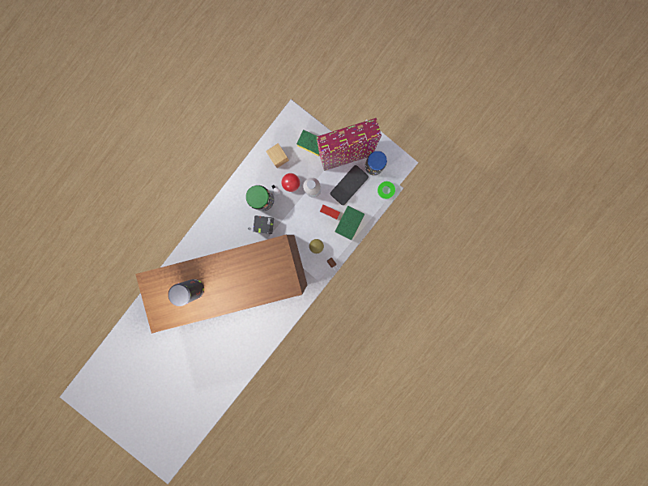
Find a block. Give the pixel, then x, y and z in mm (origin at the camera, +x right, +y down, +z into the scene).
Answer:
[330,211], at (23, -117, 1351)

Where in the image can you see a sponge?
(309, 142)

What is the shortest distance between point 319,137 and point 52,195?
2.193m

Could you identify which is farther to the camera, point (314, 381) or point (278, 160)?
point (314, 381)

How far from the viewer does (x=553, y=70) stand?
2.278 meters

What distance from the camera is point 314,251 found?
134.3 centimetres

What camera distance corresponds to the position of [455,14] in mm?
2288

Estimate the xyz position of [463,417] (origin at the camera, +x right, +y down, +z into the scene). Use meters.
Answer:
(0.906, 1.132, 2.334)

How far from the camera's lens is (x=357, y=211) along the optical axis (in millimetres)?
1344

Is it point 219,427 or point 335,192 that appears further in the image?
point 219,427

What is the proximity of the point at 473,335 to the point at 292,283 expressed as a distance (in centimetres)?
164.8

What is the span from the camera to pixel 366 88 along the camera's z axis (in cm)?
231.1

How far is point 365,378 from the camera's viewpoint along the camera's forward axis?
7.697 ft

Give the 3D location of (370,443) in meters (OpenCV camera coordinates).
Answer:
(0.305, 1.311, 2.353)

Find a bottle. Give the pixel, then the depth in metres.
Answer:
(312, 187), 1.242 metres

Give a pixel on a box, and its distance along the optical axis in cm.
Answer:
[348, 143], 110.1 cm

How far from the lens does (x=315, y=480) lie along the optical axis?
7.767 feet

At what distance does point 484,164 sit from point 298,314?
1643 mm

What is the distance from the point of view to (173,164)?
92.66 inches

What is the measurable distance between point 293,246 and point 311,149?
379 millimetres
